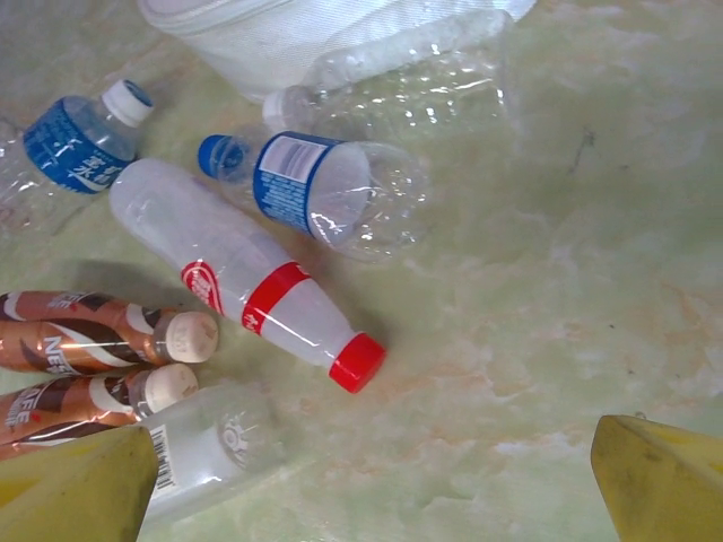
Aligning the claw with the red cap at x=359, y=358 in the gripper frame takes 0.4 cm left and 6.5 cm down.
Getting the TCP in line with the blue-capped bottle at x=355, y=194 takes 0.7 cm left and 1.4 cm up.
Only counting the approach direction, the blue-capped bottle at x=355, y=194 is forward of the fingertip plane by 14.8 cm.
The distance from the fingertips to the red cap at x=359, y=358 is 13.7 cm.
